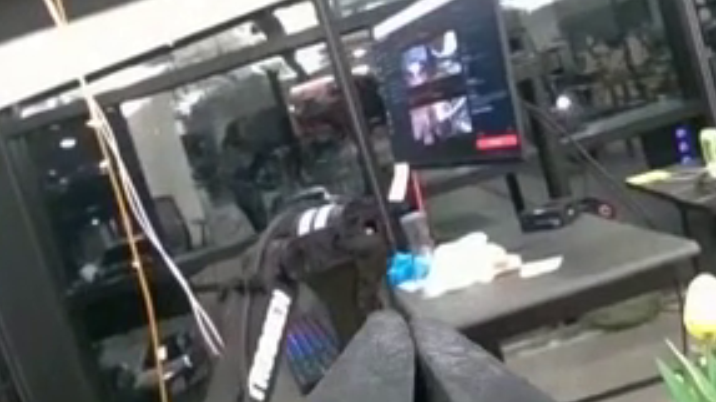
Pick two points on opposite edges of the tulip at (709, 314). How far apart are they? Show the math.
Actual span ≈ 4.5 cm
Edges: (709, 275), (709, 338)
Span in the image = 338 - 275 = 63 px
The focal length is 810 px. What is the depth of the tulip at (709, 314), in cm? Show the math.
Distance = focal length × actual span / span in the image = 810 × 4.5 / 63 = 57.9 cm
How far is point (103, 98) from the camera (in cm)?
365.6
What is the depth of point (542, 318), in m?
1.225
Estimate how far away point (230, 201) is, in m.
3.707
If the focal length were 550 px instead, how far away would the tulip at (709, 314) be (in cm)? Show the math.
Distance = focal length × actual span / span in the image = 550 × 4.5 / 63 = 39.3 cm
